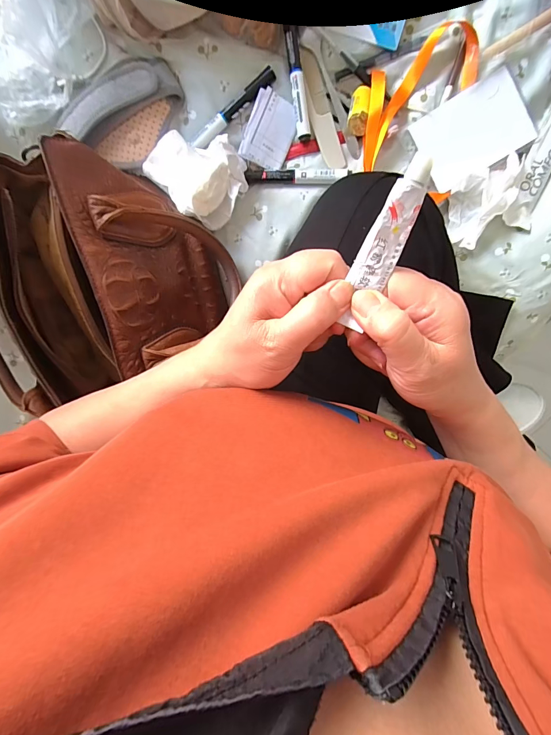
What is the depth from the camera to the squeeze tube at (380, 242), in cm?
19.0
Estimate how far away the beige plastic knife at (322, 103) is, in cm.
42.1
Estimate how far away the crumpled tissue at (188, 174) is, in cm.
41.1
